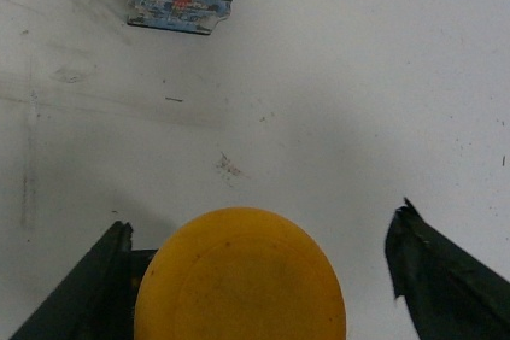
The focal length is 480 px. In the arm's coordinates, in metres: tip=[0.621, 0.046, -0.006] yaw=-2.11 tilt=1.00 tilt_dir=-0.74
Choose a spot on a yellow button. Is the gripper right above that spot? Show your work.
Yellow button: pixel (240, 305)
Going straight down, the gripper lands at: (240, 225)
Offset right in the image ≈ -0.008 m
Offset up in the image ≈ -0.016 m
Image right, in the arm's axes = (cos(yaw), sin(yaw)) = (cos(-2.11), sin(-2.11)) = (-0.513, -0.858)
Image up, in the arm's axes = (-sin(yaw), cos(yaw)) = (0.858, -0.513)
Move = offset right * image right + offset up * image up = -0.008 * (-0.513, -0.858) + (-0.016) * (0.858, -0.513) = (-0.010, 0.015) m
New position = tip + move = (0.621, 0.046) + (-0.010, 0.015) = (0.611, 0.061) m
Length of the move = sqrt((-0.010)^2 + 0.015^2) = 0.018 m
Lined up (within 0.02 m)? 0.018 < 0.02, so yes
